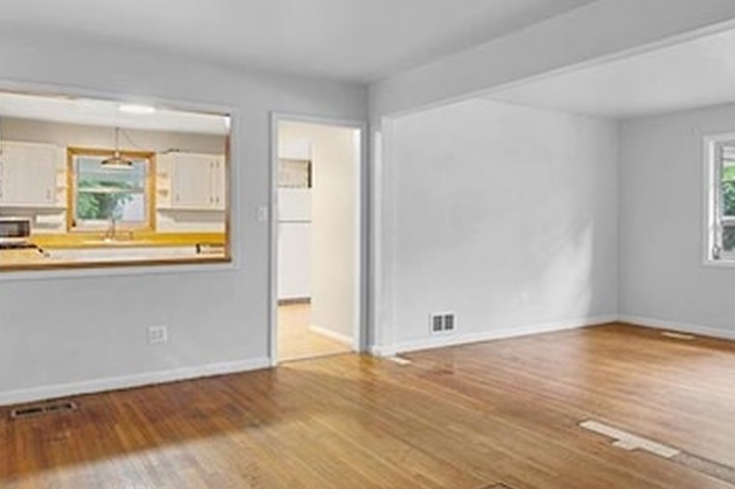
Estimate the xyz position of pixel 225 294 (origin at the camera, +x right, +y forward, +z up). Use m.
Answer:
(-1.08, 5.16, -0.39)

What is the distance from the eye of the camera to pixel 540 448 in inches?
132

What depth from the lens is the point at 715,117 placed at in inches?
254

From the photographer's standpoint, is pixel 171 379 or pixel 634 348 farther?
pixel 634 348

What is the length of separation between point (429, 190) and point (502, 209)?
95 centimetres

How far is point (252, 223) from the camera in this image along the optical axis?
17.1 ft

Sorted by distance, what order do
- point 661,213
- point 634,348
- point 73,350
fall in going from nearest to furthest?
point 73,350 < point 634,348 < point 661,213

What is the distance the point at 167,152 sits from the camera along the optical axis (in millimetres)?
8786

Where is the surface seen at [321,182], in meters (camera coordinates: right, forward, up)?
(-0.44, 6.51, 0.63)

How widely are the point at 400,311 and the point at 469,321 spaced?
32.6 inches

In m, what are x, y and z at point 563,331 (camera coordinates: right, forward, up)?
(2.14, 6.81, -0.95)

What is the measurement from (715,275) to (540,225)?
1.91m

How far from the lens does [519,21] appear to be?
3863 millimetres

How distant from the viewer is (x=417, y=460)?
326 centimetres

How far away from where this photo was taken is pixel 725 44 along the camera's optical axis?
4186 mm

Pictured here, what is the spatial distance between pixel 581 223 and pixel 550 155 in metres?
0.92

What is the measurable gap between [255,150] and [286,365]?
5.80 ft

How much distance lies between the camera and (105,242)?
809cm

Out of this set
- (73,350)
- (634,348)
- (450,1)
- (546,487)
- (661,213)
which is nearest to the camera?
(546,487)

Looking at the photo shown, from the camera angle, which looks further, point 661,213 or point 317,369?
point 661,213

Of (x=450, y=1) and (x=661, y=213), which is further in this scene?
(x=661, y=213)

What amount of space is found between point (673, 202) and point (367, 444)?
5.08 m

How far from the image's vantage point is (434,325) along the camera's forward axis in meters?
6.10
